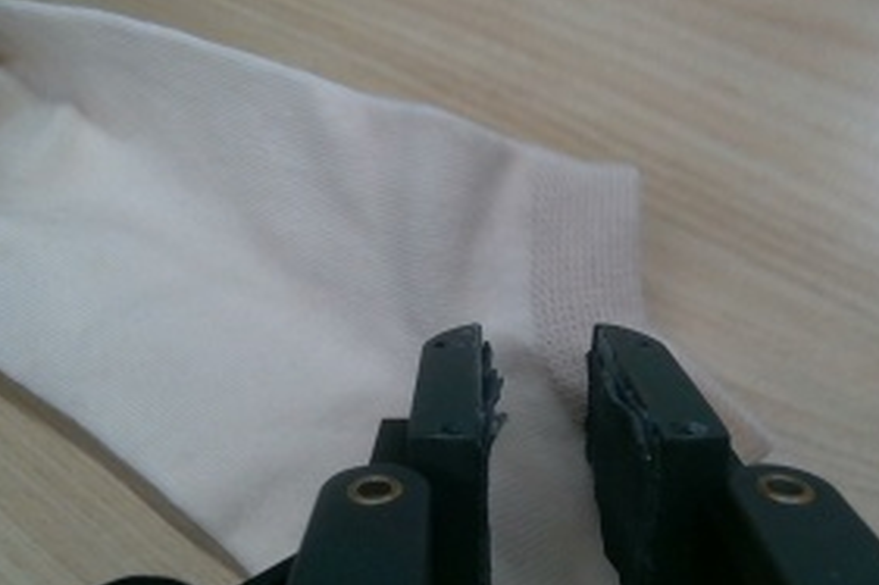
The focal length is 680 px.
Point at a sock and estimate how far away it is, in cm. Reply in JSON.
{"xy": [211, 286], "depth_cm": 12.0}
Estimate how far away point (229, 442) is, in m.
0.10
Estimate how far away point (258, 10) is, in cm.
18.1
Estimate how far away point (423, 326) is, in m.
0.11
